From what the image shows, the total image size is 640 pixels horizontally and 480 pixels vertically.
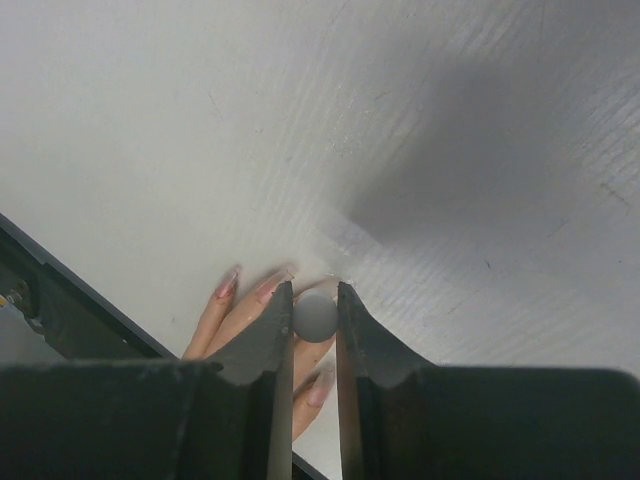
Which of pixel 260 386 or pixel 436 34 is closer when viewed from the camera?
pixel 260 386

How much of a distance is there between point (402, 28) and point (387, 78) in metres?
0.014

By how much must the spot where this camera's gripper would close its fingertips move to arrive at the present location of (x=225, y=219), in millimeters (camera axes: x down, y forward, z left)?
(-30, 41, 45)

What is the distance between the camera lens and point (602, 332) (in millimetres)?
132

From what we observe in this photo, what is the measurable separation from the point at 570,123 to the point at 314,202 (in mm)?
91

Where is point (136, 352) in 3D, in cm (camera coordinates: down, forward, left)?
(9.1, 32.6, 15.6)

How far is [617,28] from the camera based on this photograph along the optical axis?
0.092 m

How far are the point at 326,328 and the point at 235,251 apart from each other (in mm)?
89

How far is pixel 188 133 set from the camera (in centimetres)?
17.4

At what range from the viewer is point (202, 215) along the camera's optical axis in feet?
0.647

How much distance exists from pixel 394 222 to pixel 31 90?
21.1 cm

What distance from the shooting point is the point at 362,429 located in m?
0.055

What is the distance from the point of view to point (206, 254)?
213 mm

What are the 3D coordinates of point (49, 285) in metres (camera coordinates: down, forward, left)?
(0.036, 0.340, 0.239)

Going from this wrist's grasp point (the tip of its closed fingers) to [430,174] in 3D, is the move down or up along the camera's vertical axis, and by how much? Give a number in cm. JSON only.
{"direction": "up", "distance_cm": 4.1}

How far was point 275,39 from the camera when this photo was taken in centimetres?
13.3

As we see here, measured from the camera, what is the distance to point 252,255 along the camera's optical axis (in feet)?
0.642

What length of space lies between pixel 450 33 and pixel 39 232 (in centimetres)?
32.1

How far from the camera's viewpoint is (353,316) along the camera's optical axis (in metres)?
0.106

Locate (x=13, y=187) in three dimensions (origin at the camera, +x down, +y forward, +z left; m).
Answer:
(-0.042, 0.280, 0.223)

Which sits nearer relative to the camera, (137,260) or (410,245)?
(410,245)

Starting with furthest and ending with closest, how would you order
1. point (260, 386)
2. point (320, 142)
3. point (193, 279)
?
point (193, 279) > point (320, 142) > point (260, 386)

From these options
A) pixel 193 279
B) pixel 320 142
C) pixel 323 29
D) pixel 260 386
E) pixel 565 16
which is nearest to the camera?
pixel 260 386

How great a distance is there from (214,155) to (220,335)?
0.326 feet

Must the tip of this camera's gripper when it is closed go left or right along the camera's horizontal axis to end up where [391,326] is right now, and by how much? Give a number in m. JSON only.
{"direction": "right", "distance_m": 0.033}

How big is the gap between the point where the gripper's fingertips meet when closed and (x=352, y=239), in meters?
0.027

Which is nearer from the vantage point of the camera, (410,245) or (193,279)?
(410,245)
